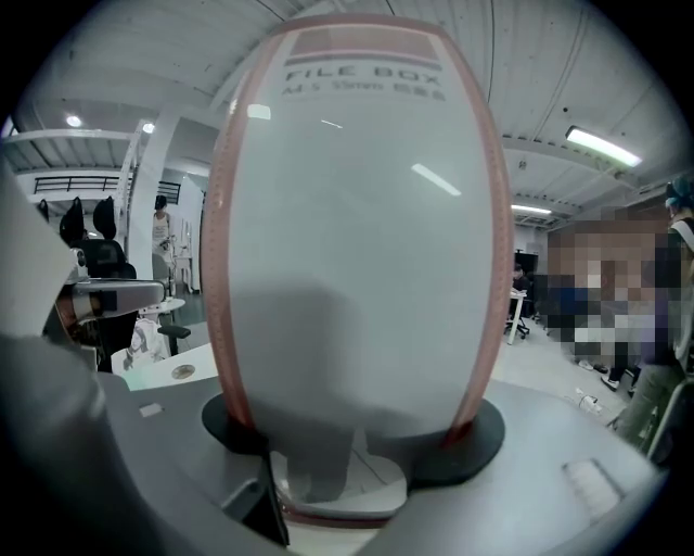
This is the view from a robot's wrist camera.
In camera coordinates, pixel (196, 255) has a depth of two hundred sixty-six centimetres.
